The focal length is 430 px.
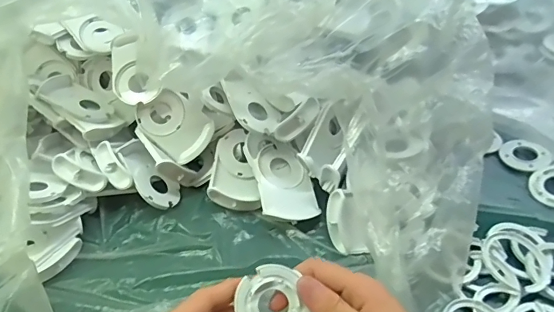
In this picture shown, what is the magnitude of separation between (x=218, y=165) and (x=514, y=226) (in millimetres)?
276

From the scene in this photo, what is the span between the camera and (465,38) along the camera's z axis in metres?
0.435

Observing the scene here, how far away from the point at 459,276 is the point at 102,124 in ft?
1.199

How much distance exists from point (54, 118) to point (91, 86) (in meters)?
0.070

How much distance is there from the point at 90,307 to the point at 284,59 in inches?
10.81

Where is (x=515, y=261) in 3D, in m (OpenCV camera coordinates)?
(0.200, 0.090, 0.418)

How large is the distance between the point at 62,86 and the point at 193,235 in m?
0.230

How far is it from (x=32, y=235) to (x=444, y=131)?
0.418 metres

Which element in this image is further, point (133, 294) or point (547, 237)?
point (547, 237)

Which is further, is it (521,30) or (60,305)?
(521,30)

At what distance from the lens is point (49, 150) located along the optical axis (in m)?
0.457

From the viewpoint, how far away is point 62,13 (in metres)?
0.357

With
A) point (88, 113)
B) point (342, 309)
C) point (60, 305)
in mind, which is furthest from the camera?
point (88, 113)

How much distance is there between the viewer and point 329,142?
447 mm

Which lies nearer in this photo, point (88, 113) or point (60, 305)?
point (60, 305)

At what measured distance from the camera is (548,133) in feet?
1.485

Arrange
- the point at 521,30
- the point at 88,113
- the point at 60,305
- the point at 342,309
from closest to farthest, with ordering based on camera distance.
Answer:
1. the point at 342,309
2. the point at 60,305
3. the point at 88,113
4. the point at 521,30

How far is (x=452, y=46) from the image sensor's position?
1.424 feet

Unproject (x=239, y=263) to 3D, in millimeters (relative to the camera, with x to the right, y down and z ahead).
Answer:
(-36, 97, 394)

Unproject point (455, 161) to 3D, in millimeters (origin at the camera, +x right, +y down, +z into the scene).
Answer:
(159, 4, 428)

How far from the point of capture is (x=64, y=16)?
1.177 feet

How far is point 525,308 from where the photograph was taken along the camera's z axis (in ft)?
1.266

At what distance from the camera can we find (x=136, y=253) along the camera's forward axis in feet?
1.314
